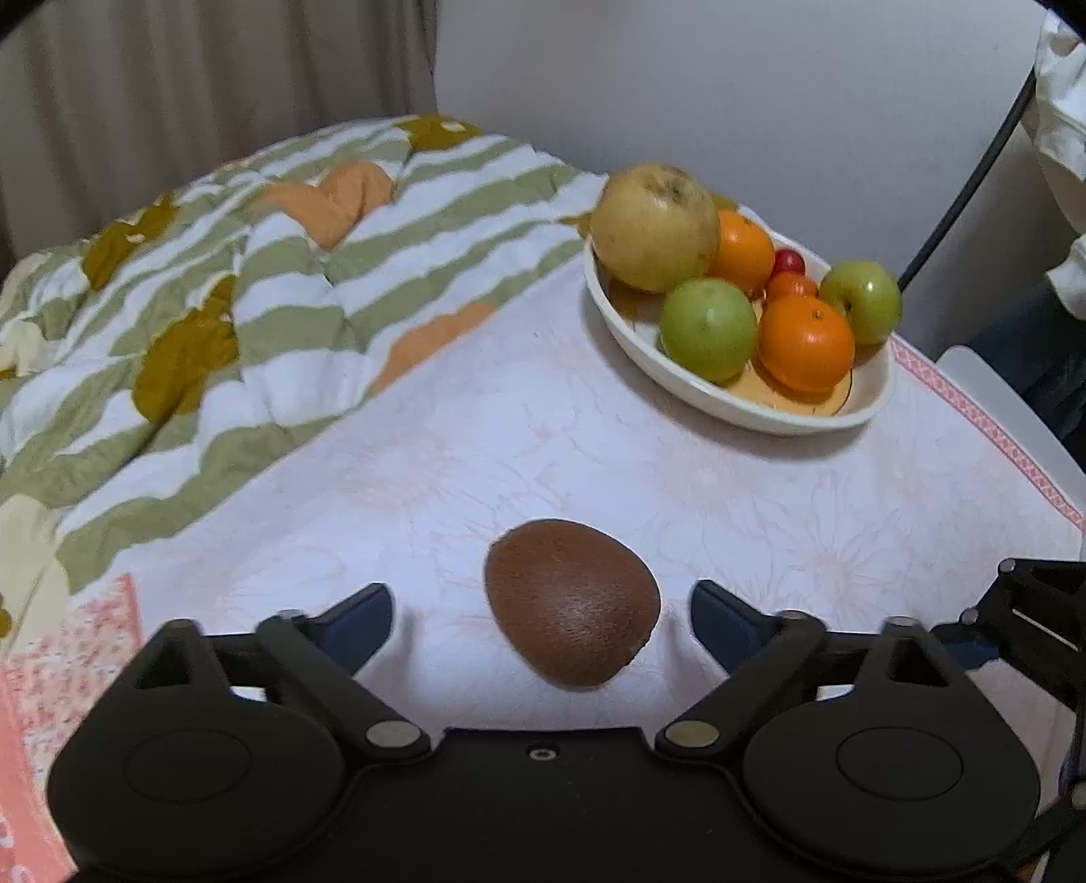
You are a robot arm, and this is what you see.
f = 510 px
**Which of the red fruit @ (789,261) or the brown kiwi would a wiper moving downward from the image's top border reach sooner?
(A) the red fruit
(B) the brown kiwi**
(A) the red fruit

**Considering only the brown kiwi and the red fruit @ (789,261), is the red fruit @ (789,261) in the background or the foreground?
(A) the foreground
(B) the background**
(B) the background

**If a vertical line is drawn on the image halfway between the brown kiwi and the red fruit @ (789,261), is the brown kiwi to its right or left?
(A) left
(B) right**
(A) left

**Pulling a blind down over this picture from the top, which disappears first: the brown kiwi or the red fruit @ (789,261)?
(A) the brown kiwi
(B) the red fruit**
(B) the red fruit

**Which direction, left or right in the image, do you nudge the red fruit @ (789,261) to move it nearer the brown kiwi?
(A) left
(B) right**
(A) left

**If the image is split into two equal columns numbered 0 and 1 from the right, which holds the white bowl @ (873,378), column 0 or column 1?
(A) column 0
(B) column 1**
(A) column 0

